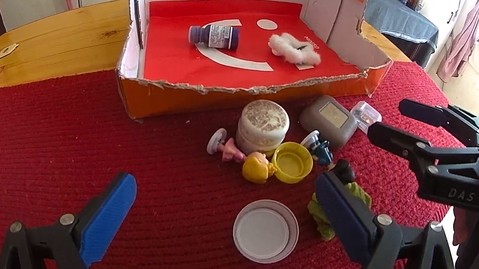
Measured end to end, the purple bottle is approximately 0.06 metres.
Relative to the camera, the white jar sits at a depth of 0.15 metres.
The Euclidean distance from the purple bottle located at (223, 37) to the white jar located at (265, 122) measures 0.13 metres.
